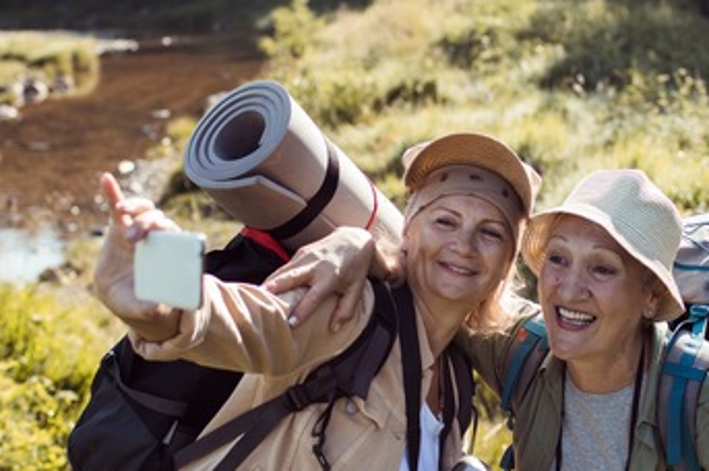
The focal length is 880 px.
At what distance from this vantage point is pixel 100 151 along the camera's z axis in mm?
16053

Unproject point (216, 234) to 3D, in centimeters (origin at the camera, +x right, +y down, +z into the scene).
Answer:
(-141, -3, 928)

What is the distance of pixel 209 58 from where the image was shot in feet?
90.5

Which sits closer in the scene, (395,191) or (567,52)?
(395,191)

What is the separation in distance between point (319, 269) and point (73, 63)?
25480 millimetres

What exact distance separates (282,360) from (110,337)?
4.99 metres

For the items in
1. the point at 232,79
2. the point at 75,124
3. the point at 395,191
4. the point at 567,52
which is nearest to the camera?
the point at 395,191

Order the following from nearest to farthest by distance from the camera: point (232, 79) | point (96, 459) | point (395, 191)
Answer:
point (96, 459) < point (395, 191) < point (232, 79)

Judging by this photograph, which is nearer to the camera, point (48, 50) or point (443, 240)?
point (443, 240)

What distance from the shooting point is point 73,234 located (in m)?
11.8

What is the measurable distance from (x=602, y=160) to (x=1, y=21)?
42.2 m

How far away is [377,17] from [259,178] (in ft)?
61.3

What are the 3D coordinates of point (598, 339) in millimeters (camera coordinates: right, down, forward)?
(591, 251, 2102)

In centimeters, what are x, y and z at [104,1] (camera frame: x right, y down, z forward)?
(-1336, -1268, 4768)

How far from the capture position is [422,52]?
52.8ft

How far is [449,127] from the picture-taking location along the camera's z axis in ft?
34.1

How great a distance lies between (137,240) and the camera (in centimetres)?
154

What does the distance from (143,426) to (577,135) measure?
25.0 ft

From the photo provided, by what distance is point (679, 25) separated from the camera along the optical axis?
16.1 metres

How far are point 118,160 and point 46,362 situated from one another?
401 inches

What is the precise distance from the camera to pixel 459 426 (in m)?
2.33

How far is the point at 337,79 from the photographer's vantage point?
13660 mm
